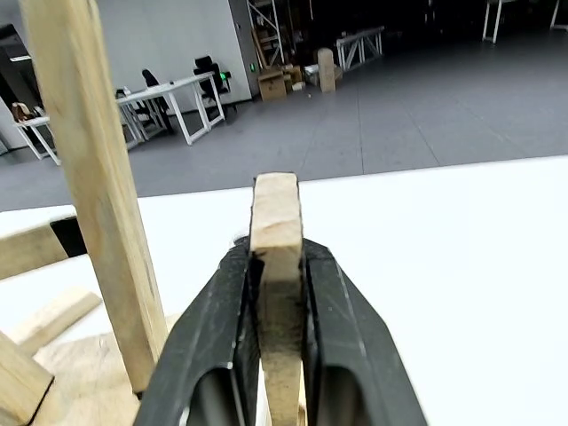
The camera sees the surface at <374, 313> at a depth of 6.4 centimeters.
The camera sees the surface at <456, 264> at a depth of 24.4 centimeters.
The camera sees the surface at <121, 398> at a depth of 18.7 centimeters.
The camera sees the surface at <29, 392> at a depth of 18.2 centimeters.
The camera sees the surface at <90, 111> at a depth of 9.0 centimeters.
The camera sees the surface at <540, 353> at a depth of 17.4 centimeters.
